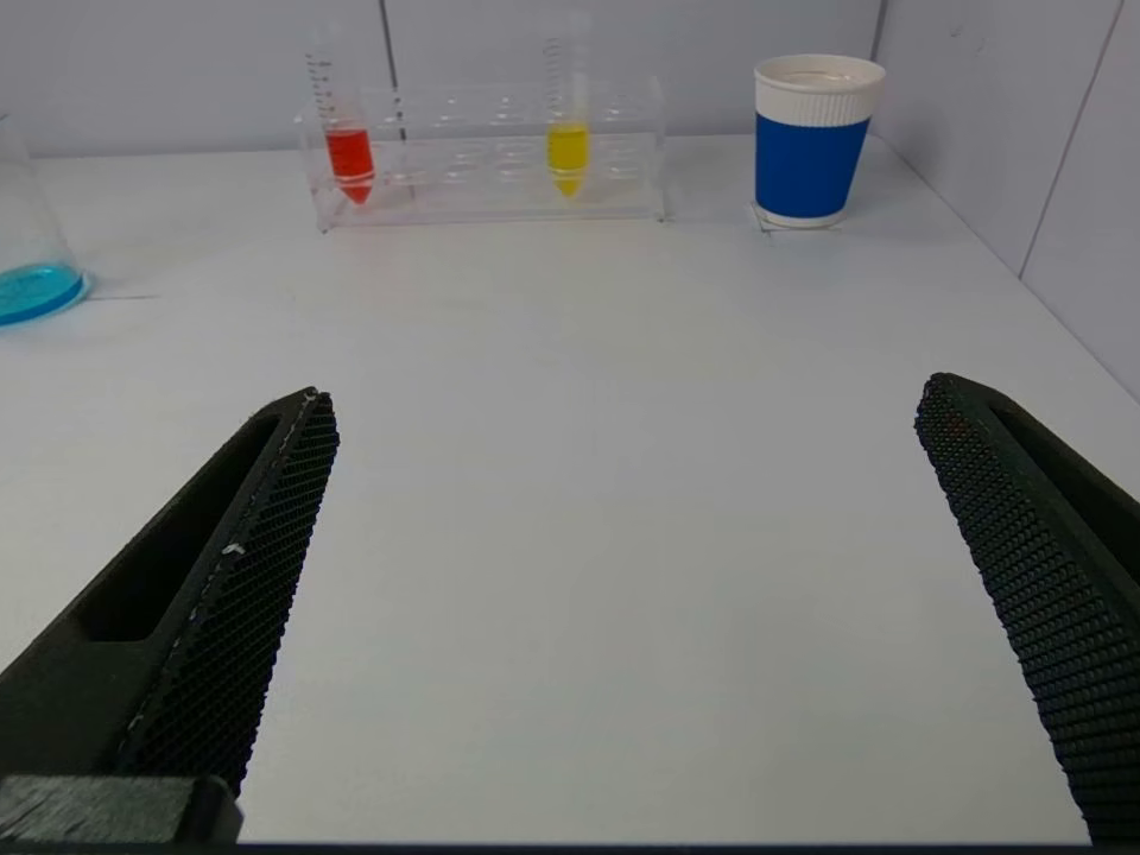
Exceeds 40 mm in width: the blue-and-white cup?
Yes.
How long is the blue-and-white cup, measured along its longest visible side? Answer in mm.
About 107 mm.
How far from the camera would you say the blue-and-white cup is? Answer in mm.
About 487 mm.
